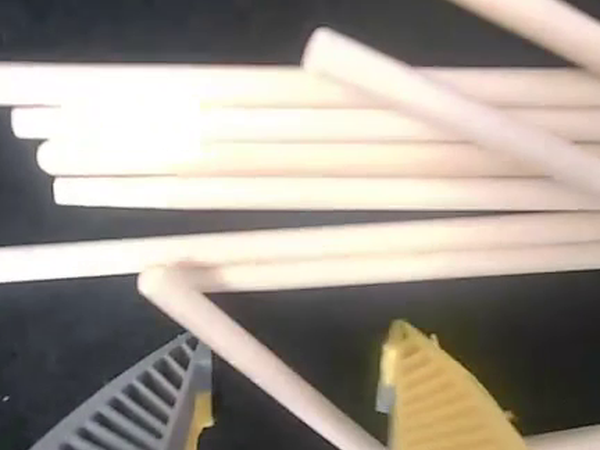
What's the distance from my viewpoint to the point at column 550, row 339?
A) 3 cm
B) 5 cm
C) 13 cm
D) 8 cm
C
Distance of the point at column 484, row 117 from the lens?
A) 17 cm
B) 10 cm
B
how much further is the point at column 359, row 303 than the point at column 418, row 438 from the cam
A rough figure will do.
3 cm.
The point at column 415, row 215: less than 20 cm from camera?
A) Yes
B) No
A
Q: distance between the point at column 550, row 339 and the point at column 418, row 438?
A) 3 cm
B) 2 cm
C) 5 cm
C
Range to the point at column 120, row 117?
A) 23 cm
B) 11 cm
B
